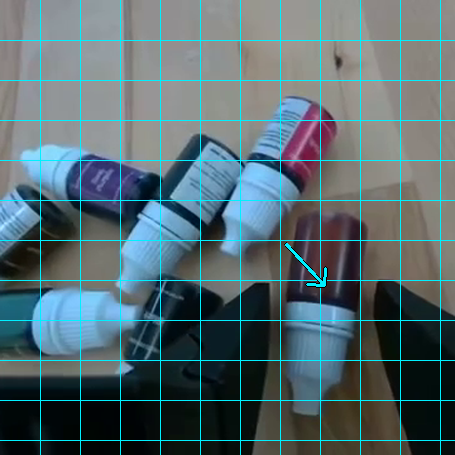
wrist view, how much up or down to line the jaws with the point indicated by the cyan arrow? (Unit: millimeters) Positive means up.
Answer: 9
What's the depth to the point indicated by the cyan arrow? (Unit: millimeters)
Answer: 99
